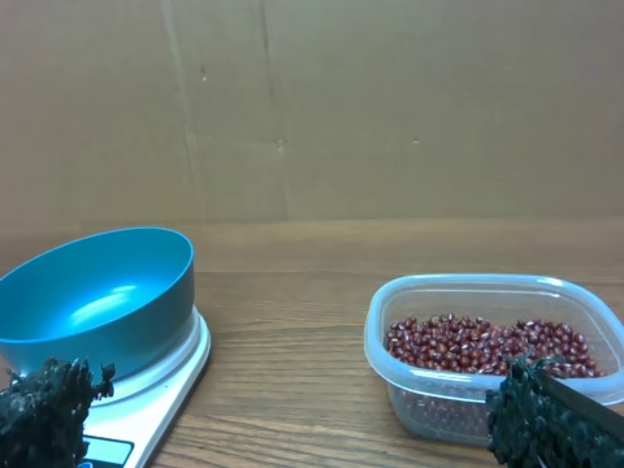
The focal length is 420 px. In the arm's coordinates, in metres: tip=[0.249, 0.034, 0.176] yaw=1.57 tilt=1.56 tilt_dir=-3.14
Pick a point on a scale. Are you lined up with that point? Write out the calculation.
Scale: pixel (129, 420)
Spot straight below the gripper: below the picture
Error right in the picture ~ -0.141 m
Error up in the picture ~ 0.144 m
Picture right, in the arm's axes = (cos(yaw), sin(yaw)) = (cos(1.57), sin(1.57)) = (0.001, 1.000)
Picture up, in the arm's axes = (-sin(yaw), cos(yaw)) = (-1.000, 0.001)
Move = error right * picture right + error up * picture up = -0.141 * (0.001, 1.000) + 0.144 * (-1.000, 0.001) = (-0.144, -0.141) m
Target = tip + move = (0.249, 0.034) + (-0.144, -0.141) = (0.105, -0.107) m
Distance to move = sqrt((-0.144)**2 + (-0.141)**2) = 0.202 m
Lined up (within 0.02 m)? 0.202 >= 0.02, so no
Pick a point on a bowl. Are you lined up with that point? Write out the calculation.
Bowl: pixel (91, 304)
Spot straight below the gripper: below the picture
Error right in the picture ~ -0.218 m
Error up in the picture ~ 0.264 m
Picture right, in the arm's axes = (cos(yaw), sin(yaw)) = (cos(1.57), sin(1.57)) = (0.001, 1.000)
Picture up, in the arm's axes = (-sin(yaw), cos(yaw)) = (-1.000, 0.001)
Move = error right * picture right + error up * picture up = -0.218 * (0.001, 1.000) + 0.264 * (-1.000, 0.001) = (-0.264, -0.218) m
Target = tip + move = (0.249, 0.034) + (-0.264, -0.218) = (-0.015, -0.184) m
Distance to move = sqrt((-0.264)**2 + (-0.218)**2) = 0.342 m
Lined up (within 0.02 m)? 0.342 >= 0.02, so no
